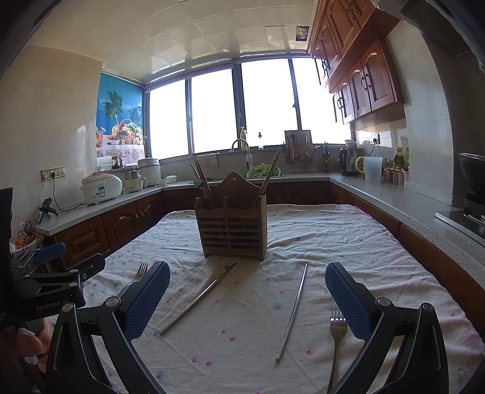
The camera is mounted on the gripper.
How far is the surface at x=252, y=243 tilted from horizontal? 90 degrees
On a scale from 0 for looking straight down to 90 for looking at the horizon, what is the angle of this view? 78 degrees
